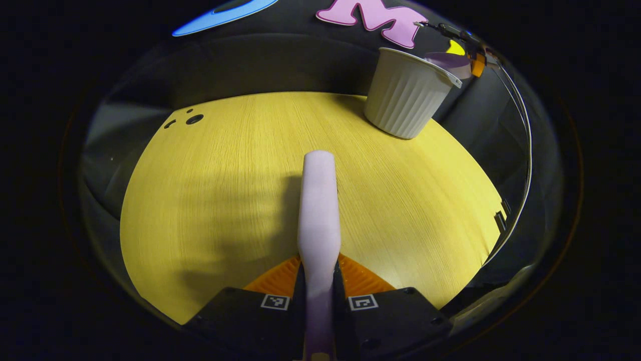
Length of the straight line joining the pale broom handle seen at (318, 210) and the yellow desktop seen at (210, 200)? 0.141 m.
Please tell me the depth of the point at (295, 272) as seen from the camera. 0.100 m.
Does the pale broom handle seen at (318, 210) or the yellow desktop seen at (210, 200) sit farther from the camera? The yellow desktop.
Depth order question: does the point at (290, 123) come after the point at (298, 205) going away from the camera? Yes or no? Yes.
